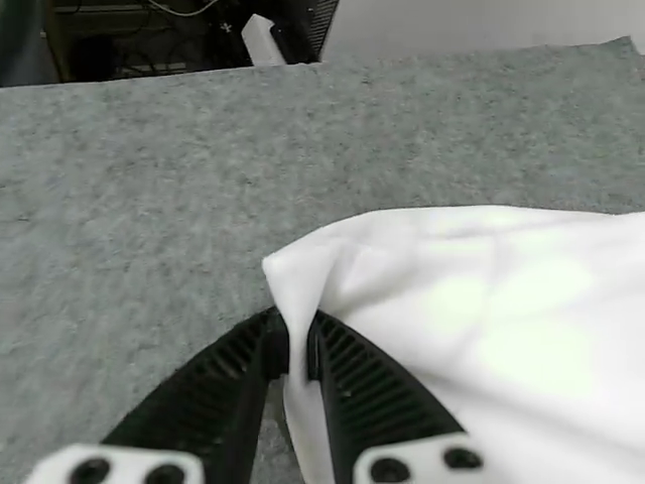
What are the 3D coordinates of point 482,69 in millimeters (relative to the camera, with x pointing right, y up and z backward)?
(146, 146, -398)

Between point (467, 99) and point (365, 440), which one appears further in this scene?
point (467, 99)

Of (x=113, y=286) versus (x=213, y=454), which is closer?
(x=213, y=454)

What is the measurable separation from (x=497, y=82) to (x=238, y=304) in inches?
11.70

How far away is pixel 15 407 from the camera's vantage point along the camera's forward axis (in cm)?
20.8

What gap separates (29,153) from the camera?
10.43 inches

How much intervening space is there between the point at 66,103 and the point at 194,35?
1.190 meters

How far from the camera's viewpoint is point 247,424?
0.095 m

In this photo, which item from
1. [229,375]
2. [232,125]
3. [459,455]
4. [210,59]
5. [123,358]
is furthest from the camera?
[210,59]

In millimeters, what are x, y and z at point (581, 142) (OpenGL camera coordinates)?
(224, 79, -384)

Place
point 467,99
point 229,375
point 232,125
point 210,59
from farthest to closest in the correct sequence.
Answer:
point 210,59 → point 467,99 → point 232,125 → point 229,375

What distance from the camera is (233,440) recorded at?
0.083m

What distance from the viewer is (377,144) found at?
330 millimetres

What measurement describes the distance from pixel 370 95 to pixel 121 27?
1207 mm

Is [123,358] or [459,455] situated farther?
[123,358]

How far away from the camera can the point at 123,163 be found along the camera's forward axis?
276 millimetres

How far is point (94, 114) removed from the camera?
286mm

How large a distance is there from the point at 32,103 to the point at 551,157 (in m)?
0.372

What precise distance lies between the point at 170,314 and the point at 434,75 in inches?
11.11

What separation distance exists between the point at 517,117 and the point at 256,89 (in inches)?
8.48

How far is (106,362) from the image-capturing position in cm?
22.5

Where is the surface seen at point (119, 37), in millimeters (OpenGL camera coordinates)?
(-536, 556, -1280)

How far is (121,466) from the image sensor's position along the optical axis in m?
0.072
